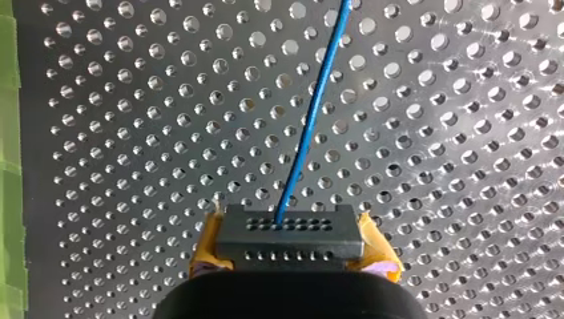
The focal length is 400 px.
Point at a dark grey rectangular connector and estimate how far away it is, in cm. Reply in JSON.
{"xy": [315, 241], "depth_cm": 11.3}
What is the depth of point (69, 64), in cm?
25.8
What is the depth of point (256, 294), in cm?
7.8
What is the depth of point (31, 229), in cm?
32.2
